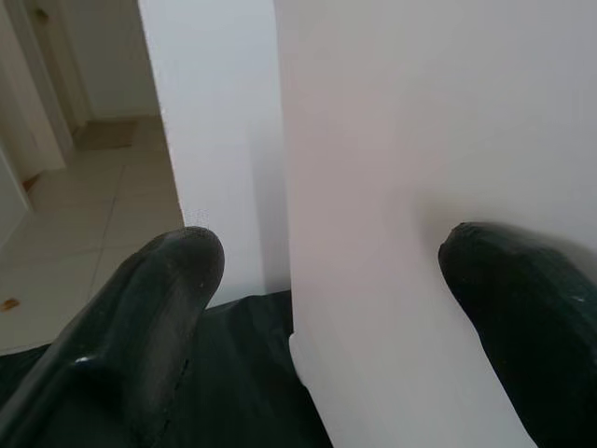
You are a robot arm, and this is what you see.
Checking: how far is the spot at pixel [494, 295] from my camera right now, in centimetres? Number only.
8

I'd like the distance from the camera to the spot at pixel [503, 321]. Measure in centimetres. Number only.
8

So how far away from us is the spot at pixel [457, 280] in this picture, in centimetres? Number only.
9

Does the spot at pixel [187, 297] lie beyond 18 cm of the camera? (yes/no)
no

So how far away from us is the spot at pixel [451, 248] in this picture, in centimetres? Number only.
9

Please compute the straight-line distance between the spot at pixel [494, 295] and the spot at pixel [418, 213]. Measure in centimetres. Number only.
5

